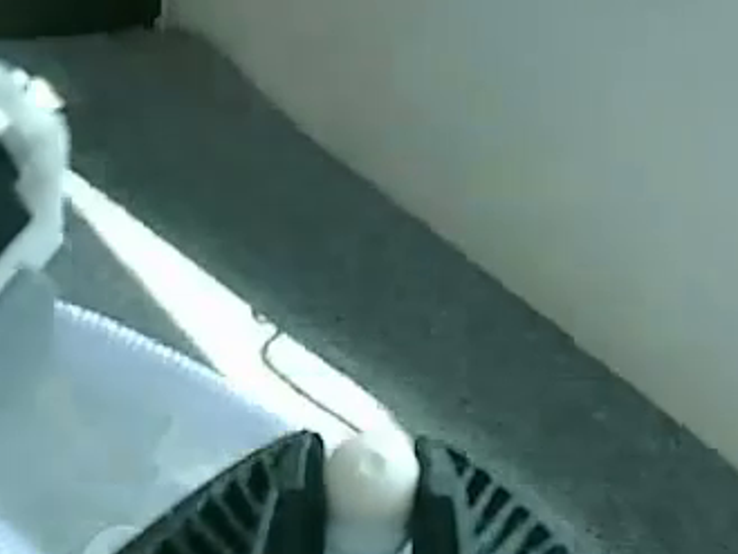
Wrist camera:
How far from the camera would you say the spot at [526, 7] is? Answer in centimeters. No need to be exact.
I'd say 50 centimeters.
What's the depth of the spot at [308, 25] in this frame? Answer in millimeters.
Its depth is about 623 millimeters.
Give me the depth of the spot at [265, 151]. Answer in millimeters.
It's 622 millimeters away.
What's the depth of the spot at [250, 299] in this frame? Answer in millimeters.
I'd estimate 500 millimeters.
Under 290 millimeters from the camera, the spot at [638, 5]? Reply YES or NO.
NO
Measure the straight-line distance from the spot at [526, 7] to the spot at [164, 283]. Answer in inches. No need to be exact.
I get 9 inches.
